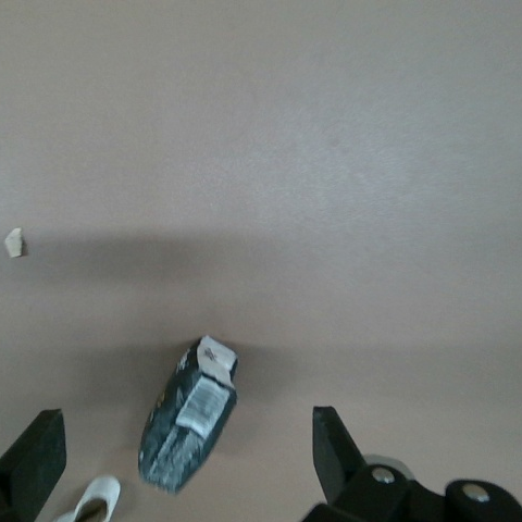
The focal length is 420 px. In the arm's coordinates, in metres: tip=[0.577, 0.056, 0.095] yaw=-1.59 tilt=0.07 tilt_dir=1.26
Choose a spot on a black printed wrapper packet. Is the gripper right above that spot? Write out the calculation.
Black printed wrapper packet: at (196, 402)
Going straight down, the gripper lands at: (202, 367)
Gap right in the image ≈ -0.003 m
Gap up in the image ≈ -0.015 m
Image right, in the arm's axes = (cos(yaw), sin(yaw)) = (cos(-1.59), sin(-1.59)) = (-0.019, -1.000)
Image up, in the arm's axes = (-sin(yaw), cos(yaw)) = (1.000, -0.019)
Move = gap right × image right + gap up × image up = -0.003 × (-0.019, -1.000) + (-0.015) × (1.000, -0.019) = (-0.015, 0.003) m
Goal = tip + move = (0.577, 0.056) + (-0.015, 0.003) = (0.562, 0.059) m
Length of the move = √((-0.015)² + 0.003²) = 0.015 m
Lined up (within 0.02 m)? 0.015 < 0.02, so yes
